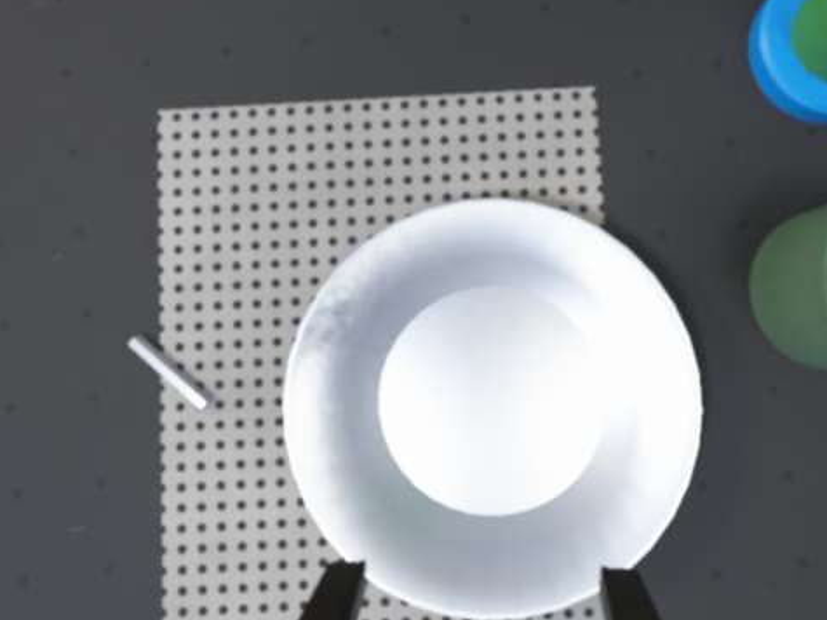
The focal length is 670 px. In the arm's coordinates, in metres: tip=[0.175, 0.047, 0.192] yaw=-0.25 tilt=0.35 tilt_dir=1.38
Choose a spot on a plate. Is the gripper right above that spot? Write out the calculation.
Plate: at (491, 408)
Where the gripper would land: (498, 395)
Offset right in the image: about -0.003 m
Offset up in the image: about -0.007 m
Image right, in the arm's axes = (cos(yaw), sin(yaw)) = (cos(-0.25), sin(-0.25)) = (0.969, -0.247)
Image up, in the arm's axes = (-sin(yaw), cos(yaw)) = (0.247, 0.969)
Move = offset right * image right + offset up * image up = -0.003 * (0.969, -0.247) + (-0.007) * (0.247, 0.969) = (-0.005, -0.006) m
New position = tip + move = (0.175, 0.047) + (-0.005, -0.006) = (0.170, 0.041) m
Distance to move = sqrt((-0.005)^2 + (-0.006)^2) = 0.008 m
Lined up (within 0.02 m)? 0.008 < 0.02, so yes
